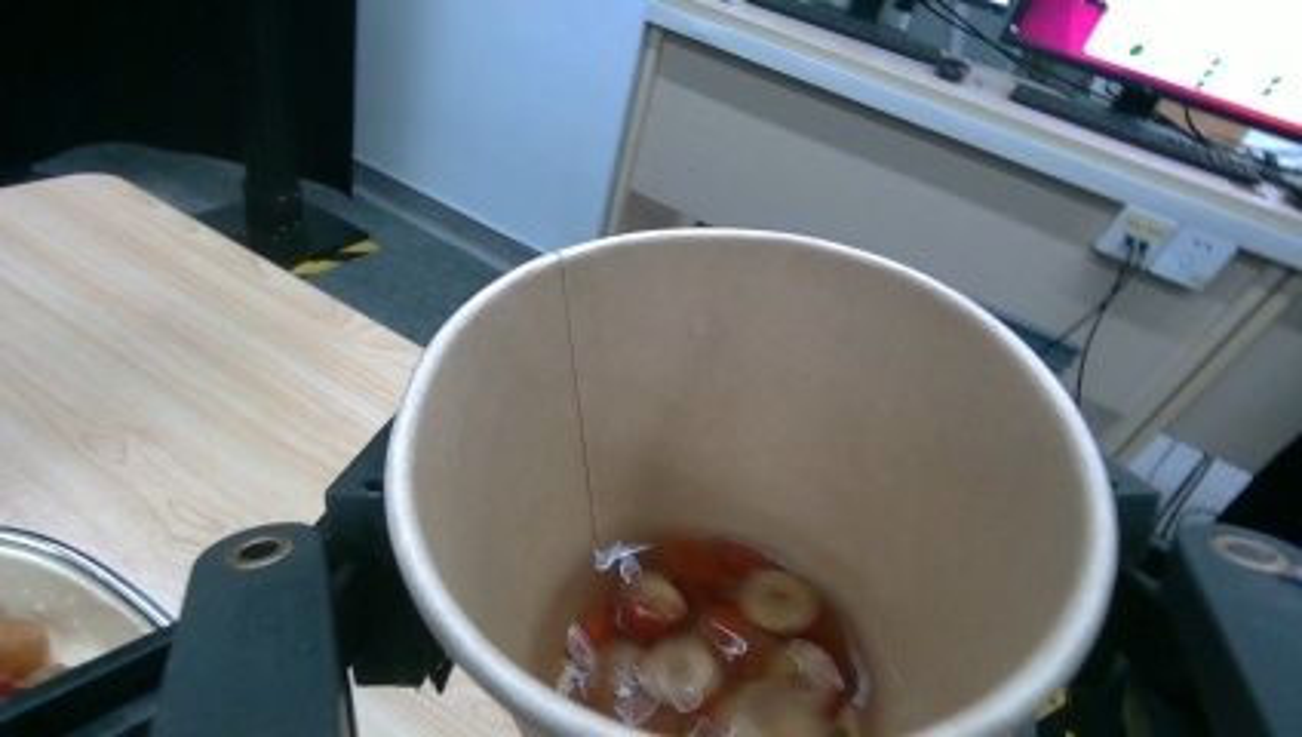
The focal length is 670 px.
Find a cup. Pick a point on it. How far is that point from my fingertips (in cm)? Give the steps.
Where the fingertips would meet: pixel (702, 407), depth ~ 11.2 cm
Cup: pixel (738, 446), depth ~ 12.7 cm
Ahead = object depth - fingertip depth = 12.7 - 11.2 = 1.5 cm
Right of the fingertips ~ 0.8 cm
Down from the fingertips ~ 0.8 cm
Distance = sqrt(ahead**2 + right**2 + down**2) = sqrt(1.5**2 + 0.8**2 + 0.8**2) = 1.9 cm
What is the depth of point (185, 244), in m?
0.524
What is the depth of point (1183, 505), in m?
1.392
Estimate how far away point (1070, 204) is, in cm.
114.9
